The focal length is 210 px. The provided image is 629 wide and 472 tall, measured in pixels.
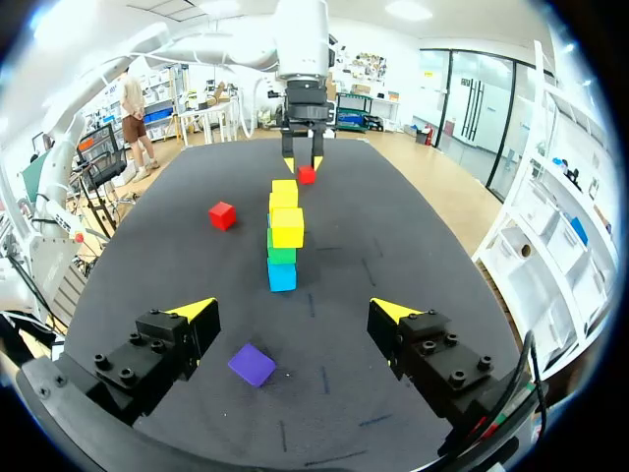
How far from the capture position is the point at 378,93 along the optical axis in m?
3.633

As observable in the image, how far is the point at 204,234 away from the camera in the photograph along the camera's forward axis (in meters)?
0.311

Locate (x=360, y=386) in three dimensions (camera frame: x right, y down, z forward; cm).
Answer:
(5.7, 15.3, 15.3)

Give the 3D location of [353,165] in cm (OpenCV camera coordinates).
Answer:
(13.7, -17.0, 52.5)

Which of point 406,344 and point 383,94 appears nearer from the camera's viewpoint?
point 406,344

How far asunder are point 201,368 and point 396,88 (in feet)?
17.119

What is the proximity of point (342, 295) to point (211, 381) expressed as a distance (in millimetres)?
178

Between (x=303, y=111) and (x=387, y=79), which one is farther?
(x=387, y=79)

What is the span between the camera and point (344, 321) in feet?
0.695

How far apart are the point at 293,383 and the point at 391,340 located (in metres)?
0.140

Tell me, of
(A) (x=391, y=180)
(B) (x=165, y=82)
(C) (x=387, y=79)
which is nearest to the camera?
(A) (x=391, y=180)

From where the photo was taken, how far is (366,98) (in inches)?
135.57

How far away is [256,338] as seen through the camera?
19.4 centimetres

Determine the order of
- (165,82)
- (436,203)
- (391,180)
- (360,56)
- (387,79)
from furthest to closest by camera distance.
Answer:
(387,79), (360,56), (165,82), (436,203), (391,180)

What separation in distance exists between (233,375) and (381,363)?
15.0 centimetres

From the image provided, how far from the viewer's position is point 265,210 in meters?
0.362

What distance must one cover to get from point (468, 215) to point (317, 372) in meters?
2.362

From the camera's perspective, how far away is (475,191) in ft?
7.104

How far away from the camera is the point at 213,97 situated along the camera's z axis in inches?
69.43

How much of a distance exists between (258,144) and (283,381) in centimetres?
65.5

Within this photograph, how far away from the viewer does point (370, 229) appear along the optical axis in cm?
32.9

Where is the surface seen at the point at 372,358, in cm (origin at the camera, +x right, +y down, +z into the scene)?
(7.4, 13.3, 17.6)

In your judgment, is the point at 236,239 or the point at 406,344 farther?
the point at 236,239
